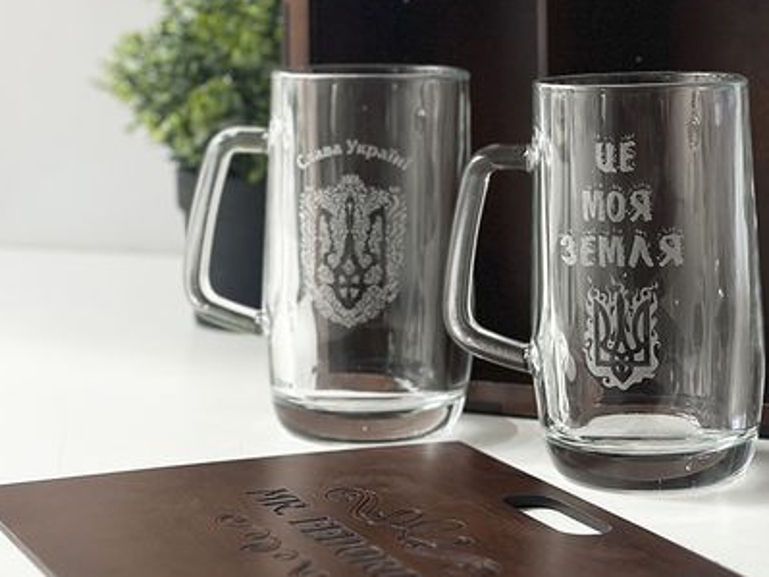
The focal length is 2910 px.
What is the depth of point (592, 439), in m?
1.07
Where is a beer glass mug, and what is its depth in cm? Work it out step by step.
Position in the image: (635, 274)
Edge pixels: (619, 74), (650, 483)
Span in pixels = √((650 - 619)² + (483 - 74)²) = 410 px
Real span ≈ 15.0 cm
Distance from the camera = focal length · real span / span in pixels = 2910 · 15.0 / 410 = 106.5 cm
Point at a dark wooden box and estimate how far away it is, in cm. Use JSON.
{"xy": [673, 26], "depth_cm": 124.9}
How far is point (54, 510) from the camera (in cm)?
104.9
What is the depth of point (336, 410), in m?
1.15
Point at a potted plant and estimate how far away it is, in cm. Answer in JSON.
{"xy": [211, 87], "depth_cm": 143.3}
